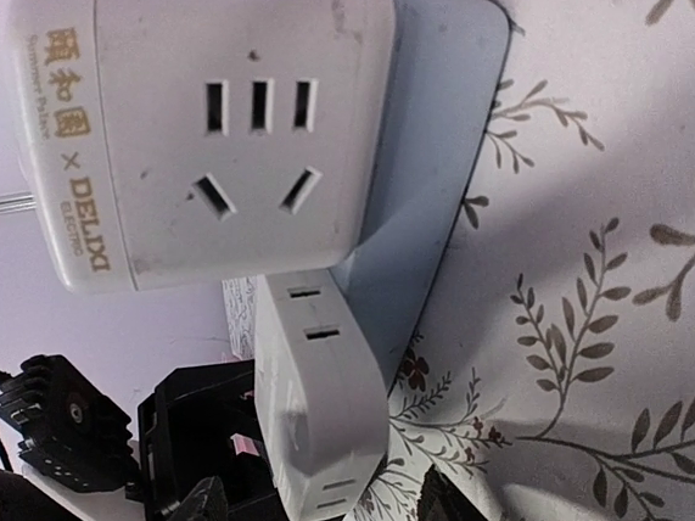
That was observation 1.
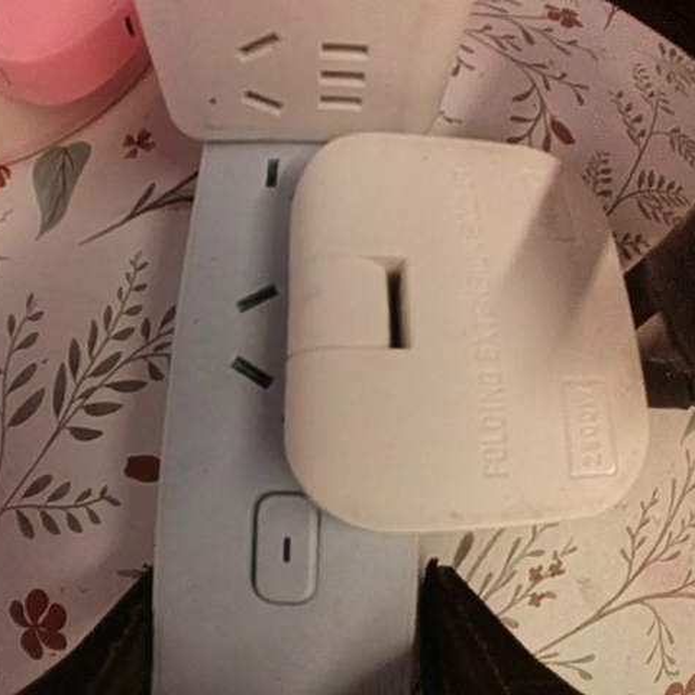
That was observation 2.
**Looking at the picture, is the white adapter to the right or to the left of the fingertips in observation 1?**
left

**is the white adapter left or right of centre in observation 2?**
right

